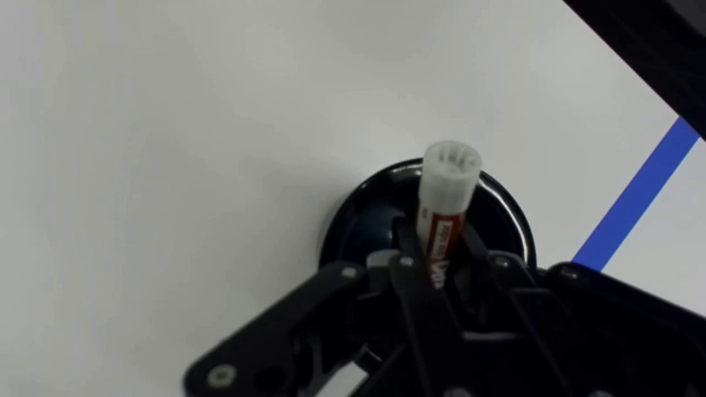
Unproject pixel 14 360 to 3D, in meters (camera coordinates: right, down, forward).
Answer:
(-0.208, 0.097, 0.246)

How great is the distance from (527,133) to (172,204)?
25.2cm

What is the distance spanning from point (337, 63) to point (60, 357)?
257mm

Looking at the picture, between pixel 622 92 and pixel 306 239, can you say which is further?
pixel 622 92

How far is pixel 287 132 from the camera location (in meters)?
0.272

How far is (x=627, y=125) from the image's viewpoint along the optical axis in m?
0.309

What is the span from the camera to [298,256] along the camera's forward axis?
271 millimetres

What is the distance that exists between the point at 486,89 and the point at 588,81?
8.2 cm

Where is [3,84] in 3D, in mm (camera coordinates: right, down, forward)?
(-214, -70, 245)

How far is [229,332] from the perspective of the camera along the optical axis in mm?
264

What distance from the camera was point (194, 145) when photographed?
263 mm

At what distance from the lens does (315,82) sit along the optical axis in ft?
0.901

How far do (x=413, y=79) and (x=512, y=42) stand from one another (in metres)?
0.080

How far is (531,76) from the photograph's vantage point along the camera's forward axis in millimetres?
298

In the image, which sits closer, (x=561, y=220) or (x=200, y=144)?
(x=200, y=144)

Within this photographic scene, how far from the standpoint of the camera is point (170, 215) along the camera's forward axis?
0.853 feet

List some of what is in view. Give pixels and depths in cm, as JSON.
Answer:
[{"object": "marker", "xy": [449, 185], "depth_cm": 13.0}]
